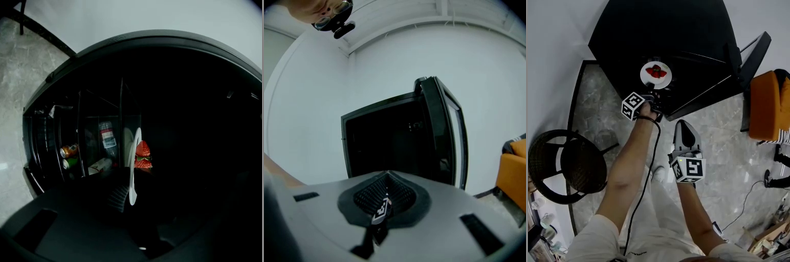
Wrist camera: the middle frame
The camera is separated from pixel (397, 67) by 819 millimeters.
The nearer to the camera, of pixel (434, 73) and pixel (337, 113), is pixel (434, 73).
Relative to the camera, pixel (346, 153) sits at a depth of 294 millimeters.
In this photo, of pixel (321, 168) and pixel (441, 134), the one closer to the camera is pixel (441, 134).
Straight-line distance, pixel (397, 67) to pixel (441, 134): 1041 millimeters.
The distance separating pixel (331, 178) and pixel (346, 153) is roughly 717 millimeters.
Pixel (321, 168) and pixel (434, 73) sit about 1578 millimeters from each other.
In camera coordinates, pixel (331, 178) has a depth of 614 millimeters.
